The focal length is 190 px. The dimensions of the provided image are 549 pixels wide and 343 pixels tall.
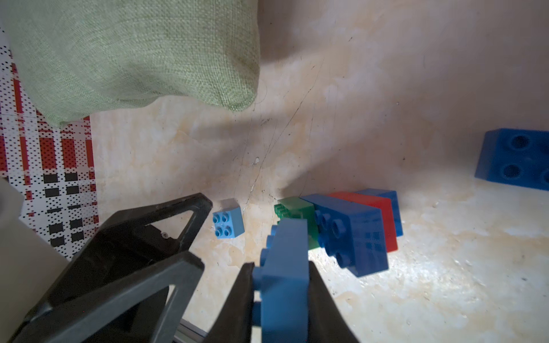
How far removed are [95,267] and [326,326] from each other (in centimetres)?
15.7

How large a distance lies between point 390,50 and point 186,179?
0.974 feet

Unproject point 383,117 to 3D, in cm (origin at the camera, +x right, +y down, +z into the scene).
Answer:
(9.3, -4.2, 16.8)

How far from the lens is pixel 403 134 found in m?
0.16

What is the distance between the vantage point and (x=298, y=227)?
0.12 m

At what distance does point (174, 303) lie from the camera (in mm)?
109

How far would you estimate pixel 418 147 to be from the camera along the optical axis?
157 millimetres

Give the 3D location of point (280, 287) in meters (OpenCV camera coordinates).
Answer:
(0.002, 0.042, 0.073)

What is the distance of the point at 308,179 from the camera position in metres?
0.20

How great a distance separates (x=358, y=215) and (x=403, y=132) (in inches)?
3.68

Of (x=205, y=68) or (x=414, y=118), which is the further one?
(x=414, y=118)

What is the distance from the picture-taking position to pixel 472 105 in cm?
14.0

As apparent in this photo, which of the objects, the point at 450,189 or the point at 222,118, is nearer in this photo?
the point at 450,189

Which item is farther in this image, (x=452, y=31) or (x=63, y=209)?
(x=63, y=209)

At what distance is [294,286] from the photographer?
0.07 m

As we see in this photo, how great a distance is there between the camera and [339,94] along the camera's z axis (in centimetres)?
18.4

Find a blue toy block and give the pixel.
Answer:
[351,234]

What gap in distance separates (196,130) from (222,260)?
0.18 meters

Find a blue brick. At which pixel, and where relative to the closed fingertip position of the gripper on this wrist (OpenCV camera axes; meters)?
(285, 297), offset (0.003, -0.005, -0.022)
